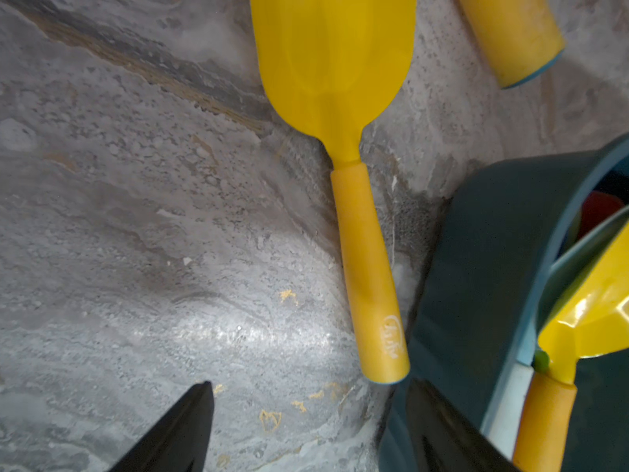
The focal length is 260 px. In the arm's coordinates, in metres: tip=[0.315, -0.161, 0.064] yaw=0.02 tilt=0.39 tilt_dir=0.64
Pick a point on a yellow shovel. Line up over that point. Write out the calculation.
Yellow shovel: at (333, 48)
Going straight down, the gripper lands at: (280, 320)
Error right in the picture ~ 0.021 m
Error up in the picture ~ 0.116 m
Picture right, in the arm's axes = (cos(yaw), sin(yaw)) = (cos(0.02), sin(0.02)) = (1.000, 0.020)
Picture up, in the arm's axes = (-sin(yaw), cos(yaw)) = (-0.020, 1.000)
Move = error right * picture right + error up * picture up = 0.021 * (1.000, 0.020) + 0.116 * (-0.020, 1.000) = (0.019, 0.116) m
New position = tip + move = (0.315, -0.161) + (0.019, 0.116) = (0.334, -0.045) m
Distance to move = sqrt(0.019**2 + 0.116**2) = 0.118 m
Lined up before moving (within 0.02 m)? 0.118 >= 0.02, so no
